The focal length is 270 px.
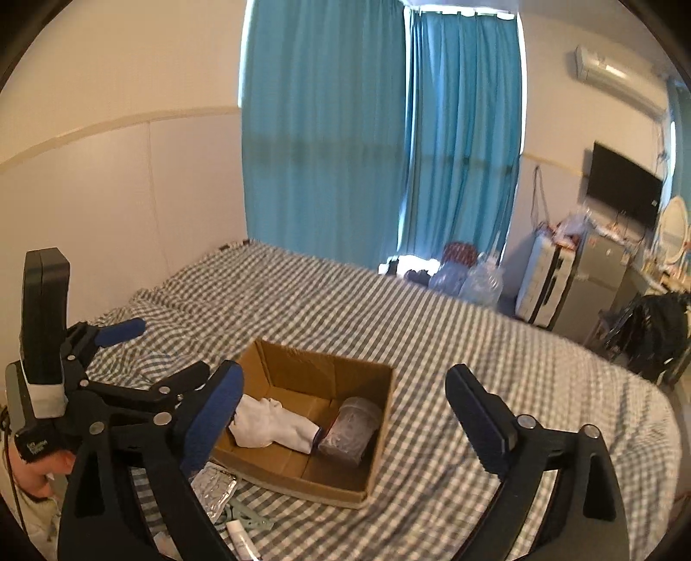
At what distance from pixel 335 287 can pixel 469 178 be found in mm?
1821

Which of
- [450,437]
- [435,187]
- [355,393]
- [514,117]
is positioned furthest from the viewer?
[435,187]

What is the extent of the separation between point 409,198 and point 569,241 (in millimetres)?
1369

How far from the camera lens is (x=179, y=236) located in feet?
2.234

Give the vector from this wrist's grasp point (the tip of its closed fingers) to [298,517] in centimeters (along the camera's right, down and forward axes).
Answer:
(-6.2, 26.1, 12.1)

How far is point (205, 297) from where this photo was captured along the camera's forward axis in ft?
2.044

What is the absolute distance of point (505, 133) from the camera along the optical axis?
1.517 meters

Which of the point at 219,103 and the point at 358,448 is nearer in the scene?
the point at 358,448

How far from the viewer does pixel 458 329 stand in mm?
518

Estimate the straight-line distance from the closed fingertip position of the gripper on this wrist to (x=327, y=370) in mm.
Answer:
268

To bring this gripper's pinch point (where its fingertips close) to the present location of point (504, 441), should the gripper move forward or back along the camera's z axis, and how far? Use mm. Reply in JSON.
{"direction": "back", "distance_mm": 63}

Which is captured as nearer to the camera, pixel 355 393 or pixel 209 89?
pixel 355 393

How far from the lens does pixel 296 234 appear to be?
4.115ft

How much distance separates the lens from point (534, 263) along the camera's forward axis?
55.94 inches

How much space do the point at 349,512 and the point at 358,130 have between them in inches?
64.59

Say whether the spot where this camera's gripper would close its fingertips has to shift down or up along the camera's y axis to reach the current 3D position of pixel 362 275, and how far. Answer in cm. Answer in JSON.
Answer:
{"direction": "up", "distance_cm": 7.5}

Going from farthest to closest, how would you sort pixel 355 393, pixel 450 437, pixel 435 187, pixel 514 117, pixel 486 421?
pixel 435 187 > pixel 514 117 > pixel 355 393 > pixel 450 437 > pixel 486 421

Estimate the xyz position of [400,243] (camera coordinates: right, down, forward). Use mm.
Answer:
(507, -427, 2377)

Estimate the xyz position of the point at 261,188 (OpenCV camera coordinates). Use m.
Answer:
(-0.337, -0.408, 0.980)

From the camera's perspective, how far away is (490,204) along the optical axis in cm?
184.9

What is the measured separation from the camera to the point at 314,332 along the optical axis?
1.771 feet

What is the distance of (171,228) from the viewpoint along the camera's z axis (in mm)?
648

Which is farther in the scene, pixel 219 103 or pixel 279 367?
pixel 219 103

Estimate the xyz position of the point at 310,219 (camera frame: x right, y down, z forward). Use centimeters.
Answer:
(-17.1, -35.5, 129.4)

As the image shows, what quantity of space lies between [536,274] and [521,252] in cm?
43.9

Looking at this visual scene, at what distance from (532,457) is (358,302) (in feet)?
1.827
